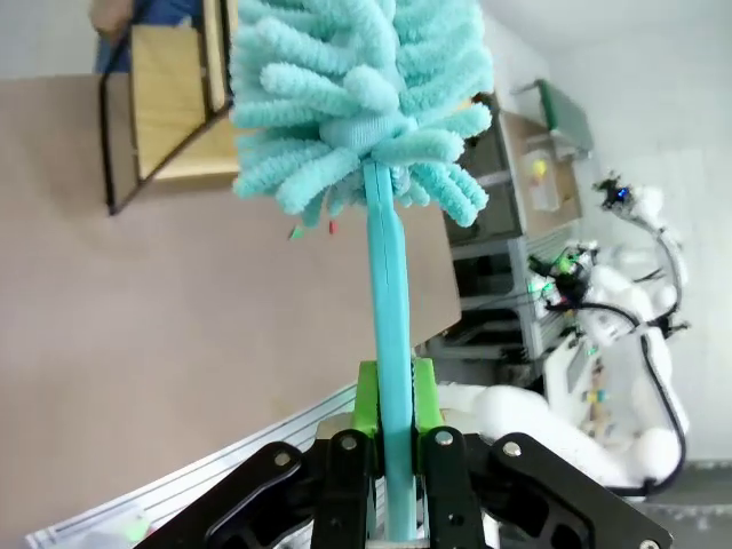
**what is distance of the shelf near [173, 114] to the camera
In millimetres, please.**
approx. 408 mm

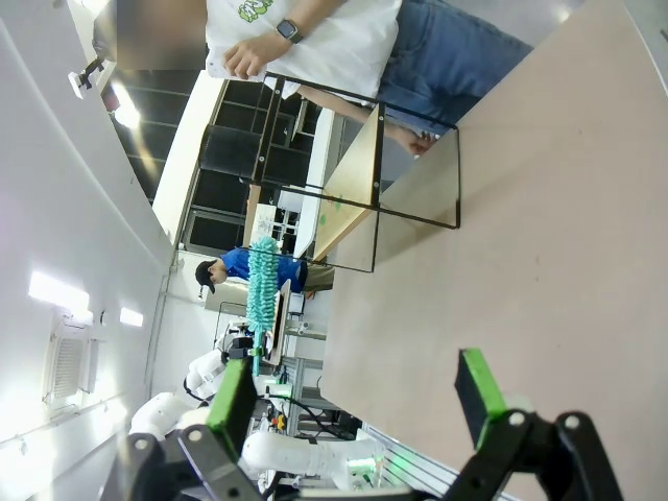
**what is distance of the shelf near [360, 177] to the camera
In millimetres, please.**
approx. 627 mm

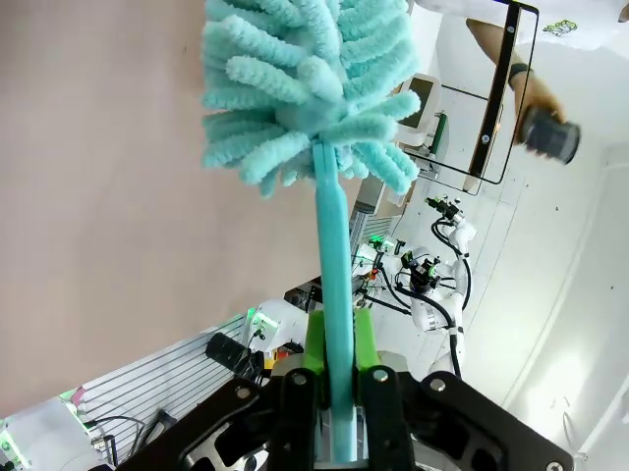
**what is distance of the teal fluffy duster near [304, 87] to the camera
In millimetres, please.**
approx. 108 mm

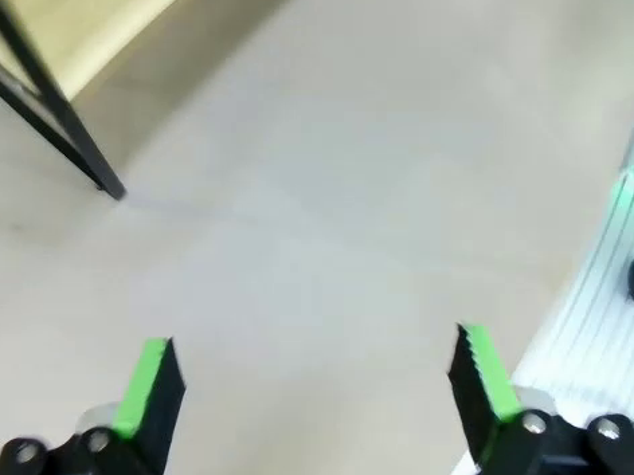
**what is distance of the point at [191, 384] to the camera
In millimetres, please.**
approx. 360 mm

